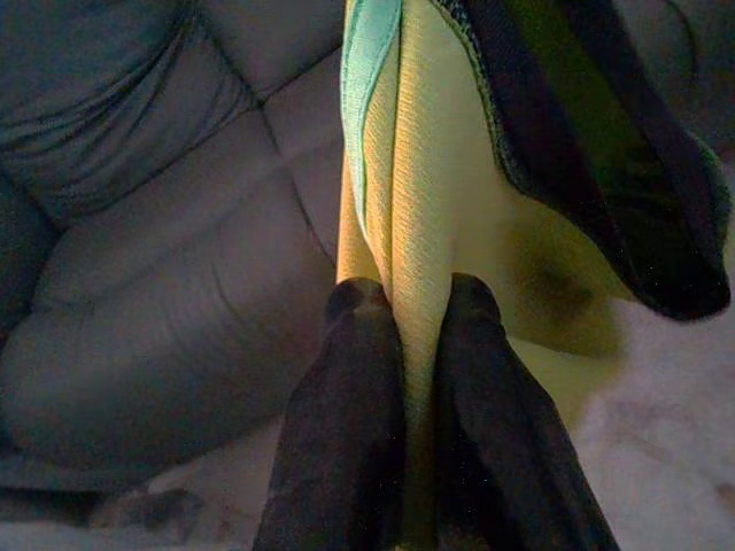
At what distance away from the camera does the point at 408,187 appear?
0.243ft

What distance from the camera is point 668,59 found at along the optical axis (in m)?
0.567

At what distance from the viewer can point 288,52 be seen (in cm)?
89.1

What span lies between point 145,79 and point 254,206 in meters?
0.422

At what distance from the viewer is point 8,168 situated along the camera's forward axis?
0.891 m

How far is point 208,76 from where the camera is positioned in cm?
90.2

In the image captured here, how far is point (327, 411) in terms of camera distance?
6.0 centimetres

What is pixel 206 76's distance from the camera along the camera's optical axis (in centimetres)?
90.0

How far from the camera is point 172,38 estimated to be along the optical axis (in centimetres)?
88.0

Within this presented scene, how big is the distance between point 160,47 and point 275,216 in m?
0.499

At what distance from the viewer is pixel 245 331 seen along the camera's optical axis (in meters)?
0.631

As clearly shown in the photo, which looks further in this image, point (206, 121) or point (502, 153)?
point (206, 121)

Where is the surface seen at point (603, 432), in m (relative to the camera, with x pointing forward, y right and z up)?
(0.707, 0.354, -0.243)

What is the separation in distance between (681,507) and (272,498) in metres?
0.768

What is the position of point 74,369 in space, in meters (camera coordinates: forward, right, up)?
(0.648, -0.421, -0.134)

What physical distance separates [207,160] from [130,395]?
0.429 m

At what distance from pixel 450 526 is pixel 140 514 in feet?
3.787

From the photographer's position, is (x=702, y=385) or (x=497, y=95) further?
(x=702, y=385)

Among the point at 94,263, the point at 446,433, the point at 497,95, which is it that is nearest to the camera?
the point at 446,433

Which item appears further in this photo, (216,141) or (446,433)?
(216,141)

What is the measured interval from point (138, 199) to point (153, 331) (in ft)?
1.176

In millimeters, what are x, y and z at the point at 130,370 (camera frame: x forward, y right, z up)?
(638, -336, -133)

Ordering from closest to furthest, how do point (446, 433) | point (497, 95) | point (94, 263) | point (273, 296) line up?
point (446, 433)
point (497, 95)
point (273, 296)
point (94, 263)
